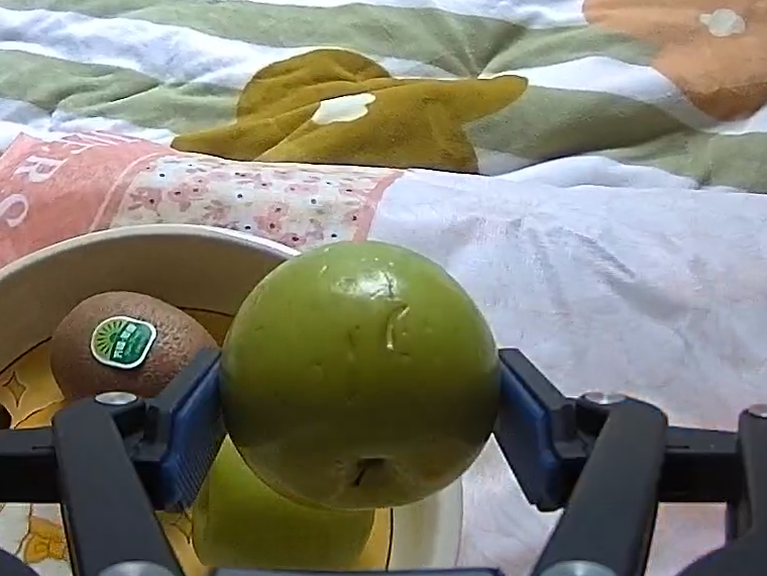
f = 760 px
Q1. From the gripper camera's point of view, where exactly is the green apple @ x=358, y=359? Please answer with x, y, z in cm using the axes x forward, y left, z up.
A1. (11.5, -0.1, -2.6)

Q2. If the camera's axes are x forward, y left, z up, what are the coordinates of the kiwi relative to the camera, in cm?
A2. (22.2, 7.3, -4.7)

